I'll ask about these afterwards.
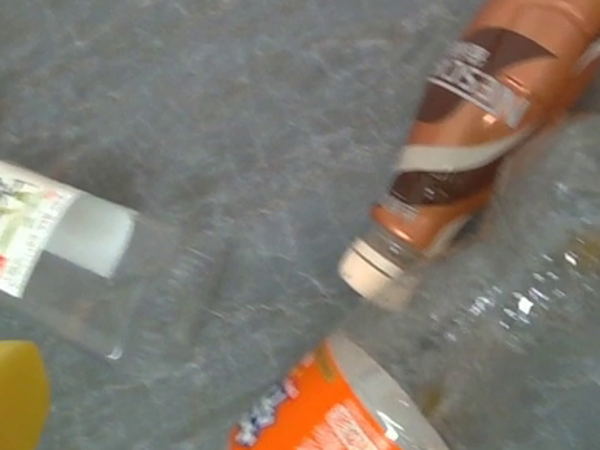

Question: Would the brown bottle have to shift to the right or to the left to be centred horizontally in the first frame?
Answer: left

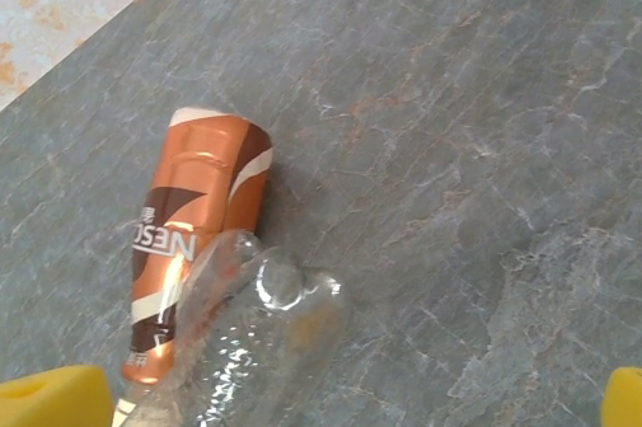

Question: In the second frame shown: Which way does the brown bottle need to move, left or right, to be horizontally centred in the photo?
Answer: right

